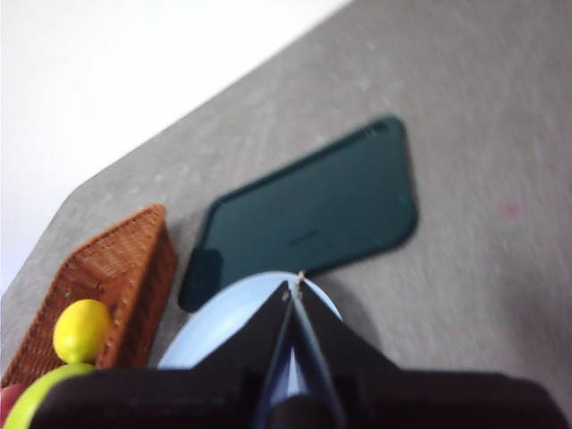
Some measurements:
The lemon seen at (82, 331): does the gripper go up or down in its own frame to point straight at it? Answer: You'd move down.
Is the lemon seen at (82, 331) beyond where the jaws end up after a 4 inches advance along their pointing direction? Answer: yes
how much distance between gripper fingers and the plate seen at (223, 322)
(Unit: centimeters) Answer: roughly 25.5 centimeters
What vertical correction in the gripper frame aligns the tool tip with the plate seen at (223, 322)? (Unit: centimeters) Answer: Move the gripper 14.9 centimeters down.
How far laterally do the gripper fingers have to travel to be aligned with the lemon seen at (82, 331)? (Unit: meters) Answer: Close to 0.213 meters left.
